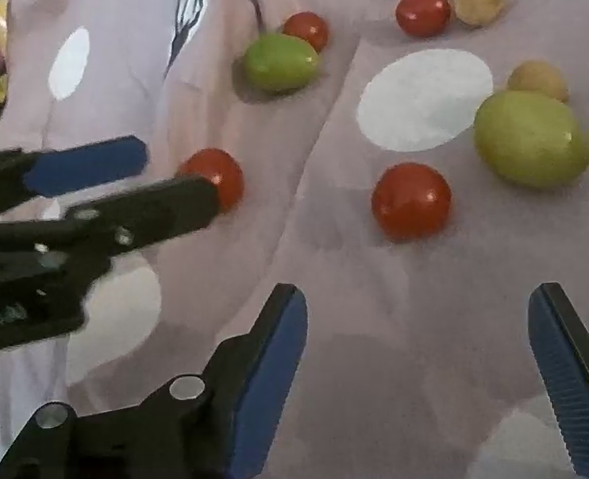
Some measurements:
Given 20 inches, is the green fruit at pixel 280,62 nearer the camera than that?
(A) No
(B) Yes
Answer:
(B)
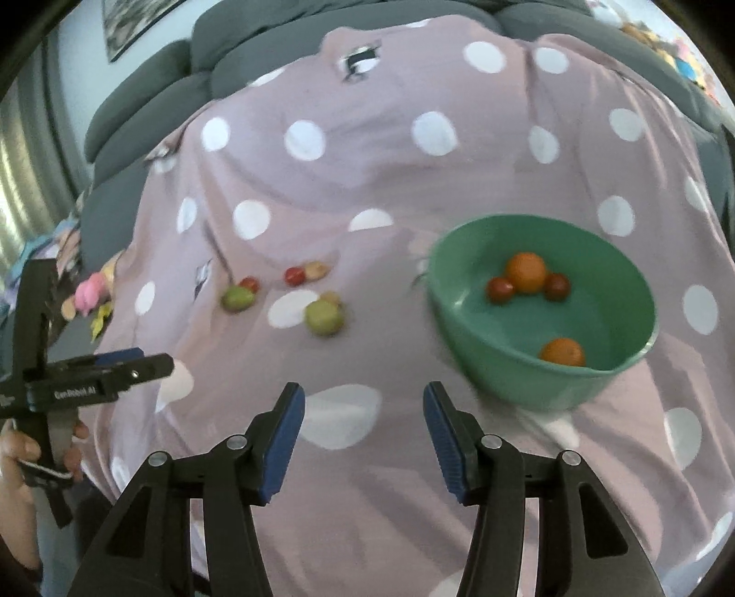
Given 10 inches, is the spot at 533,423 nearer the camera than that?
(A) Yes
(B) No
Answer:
(A)
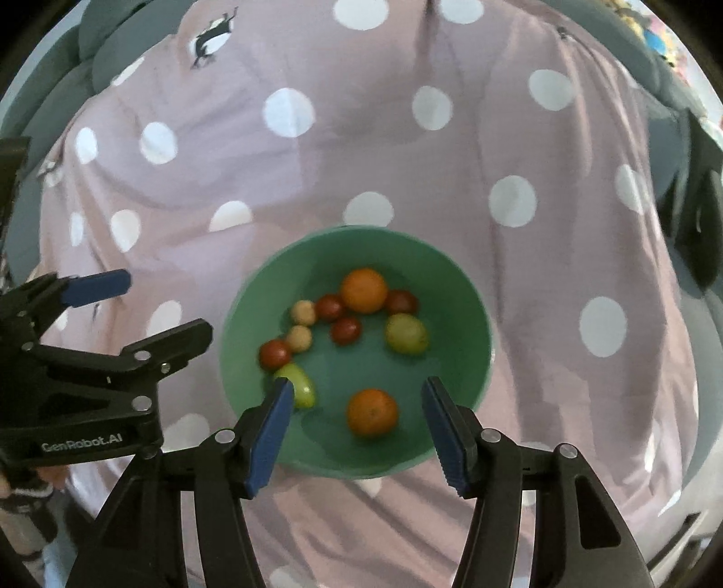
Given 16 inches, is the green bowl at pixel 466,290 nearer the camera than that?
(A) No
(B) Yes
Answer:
(B)
